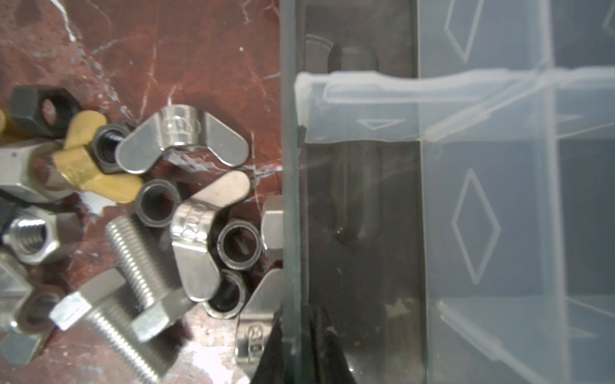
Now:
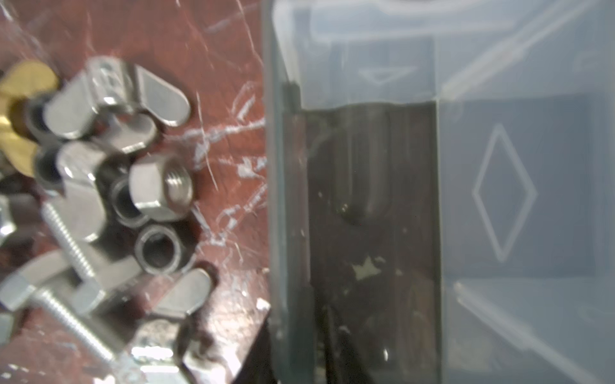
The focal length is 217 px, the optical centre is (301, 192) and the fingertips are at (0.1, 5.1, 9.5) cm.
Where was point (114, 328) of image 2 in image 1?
[160, 351]
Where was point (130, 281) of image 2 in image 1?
[184, 309]
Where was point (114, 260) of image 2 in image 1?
[171, 287]
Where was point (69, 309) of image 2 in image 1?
[121, 332]
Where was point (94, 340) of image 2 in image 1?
[142, 364]
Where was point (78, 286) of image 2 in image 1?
[138, 311]
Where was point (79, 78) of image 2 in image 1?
[152, 120]
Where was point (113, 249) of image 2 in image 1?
[169, 276]
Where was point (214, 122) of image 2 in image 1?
[266, 161]
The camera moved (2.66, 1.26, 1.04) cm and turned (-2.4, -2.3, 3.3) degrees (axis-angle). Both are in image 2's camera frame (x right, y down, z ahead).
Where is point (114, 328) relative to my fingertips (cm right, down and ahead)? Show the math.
Same point in image 1: (160, 351)
Lens distortion: small
Corrected for the turn = (160, 351) rotated by (2.4, 2.3, -3.3) degrees = (184, 341)
Shift in x = 184 - 114 = 70 px
Pixels from centre = 184 - 301 = -117 px
Depth = (focal length * move right - pixels from centre * move ahead) / shift = (217 * 2.66 - (-117) * 1.04) / 70 = (577.22 - (-121.68)) / 70 = 698.9 / 70 = 10.0 cm
Right of the camera ~ -8.7 cm
Down from the camera ~ 5.9 cm
Offset = (right, down, depth) - fingertips = (-8.7, 5.9, 10.0) - (0.1, 5.1, 9.5) = (-8.8, 0.8, 0.5) cm
Between the fingers? no
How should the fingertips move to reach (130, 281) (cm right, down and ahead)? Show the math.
Same point in image 1: (184, 309)
Lens distortion: small
Corrected for the turn = (184, 309) rotated by (2.4, 2.3, -3.3) degrees = (204, 301)
Shift in x = 204 - 130 = 74 px
Pixels from centre = 204 - 301 = -97 px
Depth = (focal length * move right - pixels from centre * move ahead) / shift = (217 * 2.66 - (-97) * 1.04) / 74 = (577.22 - (-100.88)) / 74 = 678.1 / 74 = 9.2 cm
Right of the camera ~ -7.3 cm
Down from the camera ~ 3.5 cm
Offset = (right, down, depth) - fingertips = (-7.3, 3.5, 9.2) - (0.1, 5.1, 9.5) = (-7.4, -1.6, -0.3) cm
Between the fingers? no
